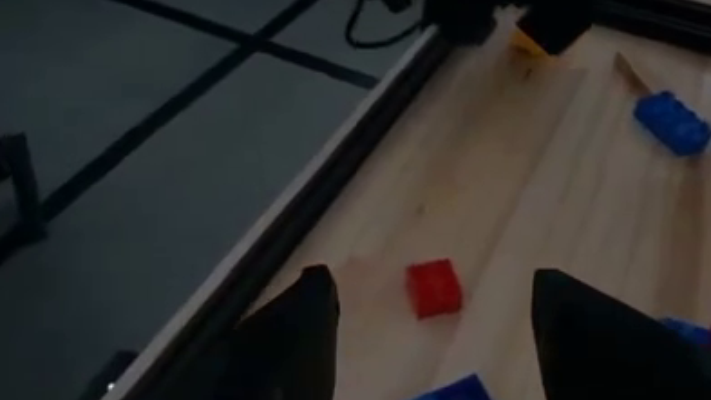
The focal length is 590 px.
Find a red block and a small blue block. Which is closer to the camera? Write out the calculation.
Red block: pixel (431, 279), depth ≈ 39.8 cm
Small blue block: pixel (672, 122), depth ≈ 52.4 cm
Comparison: 39.8 < 52.4
Closer: red block
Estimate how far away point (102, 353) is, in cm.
126.5
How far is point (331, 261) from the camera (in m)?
0.43
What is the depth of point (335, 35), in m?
2.12
